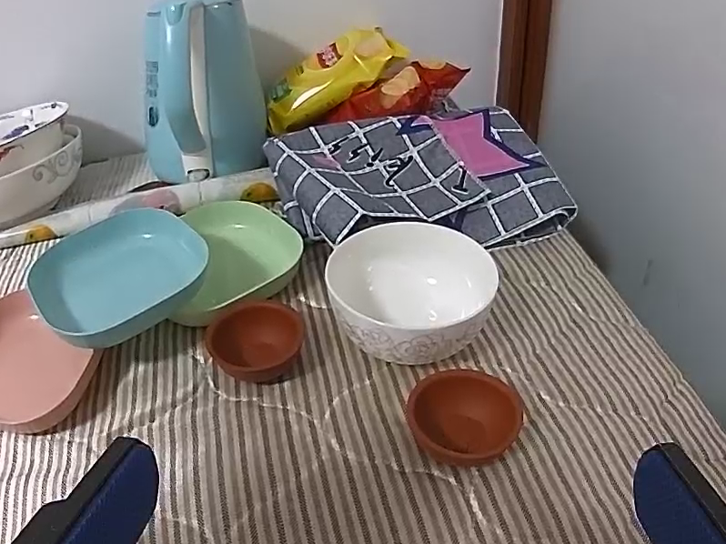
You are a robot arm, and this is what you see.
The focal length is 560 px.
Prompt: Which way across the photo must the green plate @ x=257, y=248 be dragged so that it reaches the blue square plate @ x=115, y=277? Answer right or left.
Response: left

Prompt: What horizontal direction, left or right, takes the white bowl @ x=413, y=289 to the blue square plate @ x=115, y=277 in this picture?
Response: left

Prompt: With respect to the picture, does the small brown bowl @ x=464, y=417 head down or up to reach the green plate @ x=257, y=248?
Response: up

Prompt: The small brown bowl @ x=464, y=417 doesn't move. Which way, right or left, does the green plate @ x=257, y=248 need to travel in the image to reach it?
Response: right

